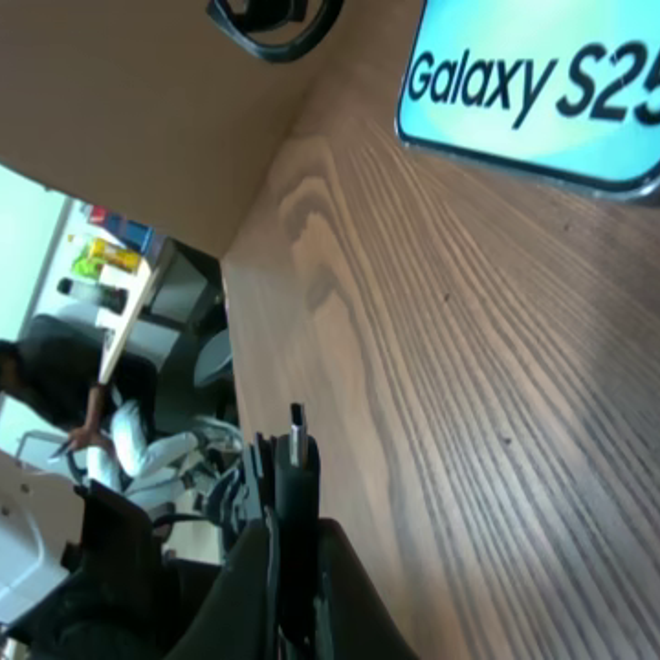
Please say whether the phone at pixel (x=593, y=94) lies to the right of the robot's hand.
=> yes
